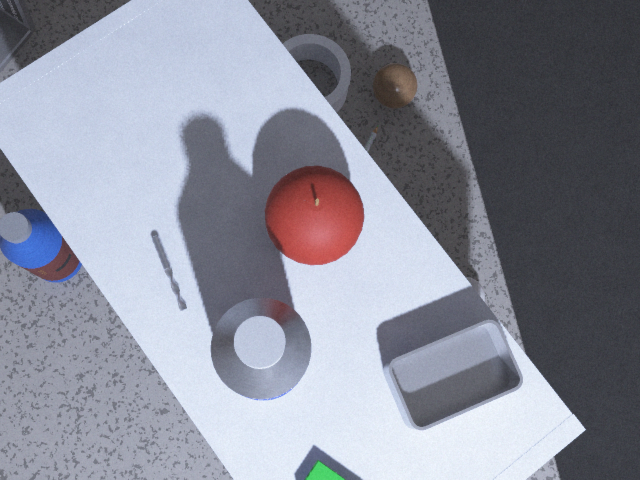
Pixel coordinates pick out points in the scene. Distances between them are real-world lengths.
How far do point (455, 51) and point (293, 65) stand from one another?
1421 mm

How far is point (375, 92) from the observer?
1.009 metres

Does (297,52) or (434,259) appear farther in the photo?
(297,52)

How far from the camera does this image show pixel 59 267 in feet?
2.989

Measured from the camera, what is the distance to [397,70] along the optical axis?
0.992 m

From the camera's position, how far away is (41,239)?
2.768 ft

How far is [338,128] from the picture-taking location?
2.151 feet

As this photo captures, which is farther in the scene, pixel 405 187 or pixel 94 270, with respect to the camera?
pixel 405 187

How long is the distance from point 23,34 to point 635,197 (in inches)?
58.36

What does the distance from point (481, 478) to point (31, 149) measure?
0.435 meters

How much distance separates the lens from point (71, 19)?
104.2cm

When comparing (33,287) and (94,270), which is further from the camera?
(33,287)

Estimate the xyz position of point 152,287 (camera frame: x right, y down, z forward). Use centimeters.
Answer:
(-13.0, 3.7, 62.0)

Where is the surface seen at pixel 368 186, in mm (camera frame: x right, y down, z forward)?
(39, -43, 647)

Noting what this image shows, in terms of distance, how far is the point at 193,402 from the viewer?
604mm

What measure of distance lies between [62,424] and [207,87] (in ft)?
1.606

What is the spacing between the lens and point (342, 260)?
0.633 metres
